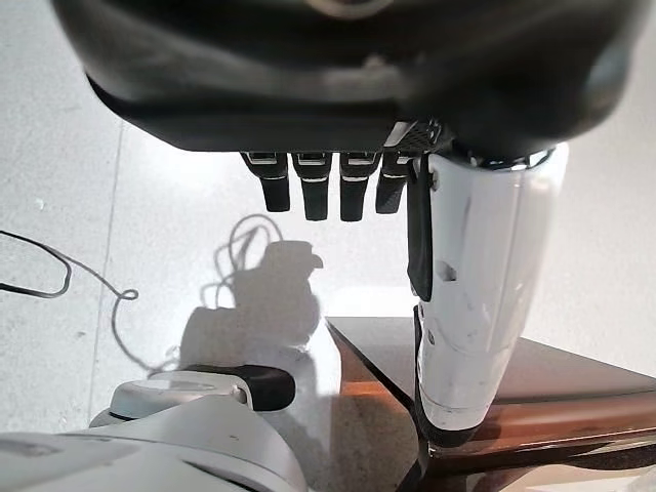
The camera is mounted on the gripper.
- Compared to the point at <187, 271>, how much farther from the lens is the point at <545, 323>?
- Around 11.9 cm deeper.
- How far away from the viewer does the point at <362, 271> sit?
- About 61.7 cm from the camera.
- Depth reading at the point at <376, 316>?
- Its depth is about 60.4 cm.
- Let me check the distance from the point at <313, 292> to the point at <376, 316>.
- I'd say 12.4 cm.
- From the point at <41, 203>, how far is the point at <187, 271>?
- Around 25.2 cm.
